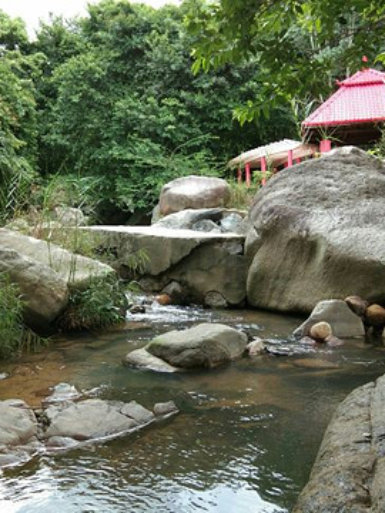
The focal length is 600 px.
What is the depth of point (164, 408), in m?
3.771
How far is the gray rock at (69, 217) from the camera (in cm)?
727.1
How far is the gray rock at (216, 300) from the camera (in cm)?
779.7
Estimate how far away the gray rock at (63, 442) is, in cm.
327.9
